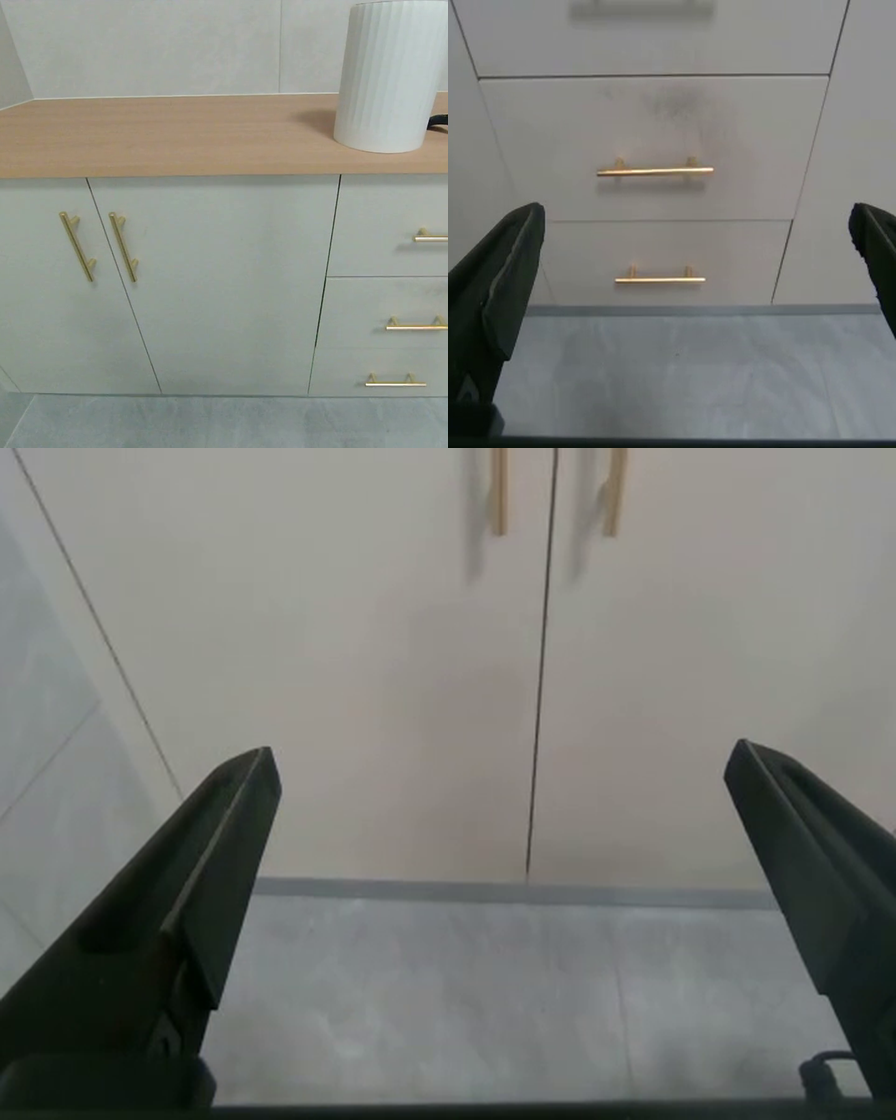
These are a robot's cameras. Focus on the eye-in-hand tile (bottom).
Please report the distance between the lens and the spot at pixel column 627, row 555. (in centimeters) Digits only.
47
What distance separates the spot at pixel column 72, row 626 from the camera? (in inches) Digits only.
21
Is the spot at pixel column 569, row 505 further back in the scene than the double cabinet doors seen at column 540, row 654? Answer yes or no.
no
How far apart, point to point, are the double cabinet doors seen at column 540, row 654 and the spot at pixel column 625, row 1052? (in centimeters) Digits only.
48
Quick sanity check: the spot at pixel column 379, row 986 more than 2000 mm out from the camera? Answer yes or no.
no
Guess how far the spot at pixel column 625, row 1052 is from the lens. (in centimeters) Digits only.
70
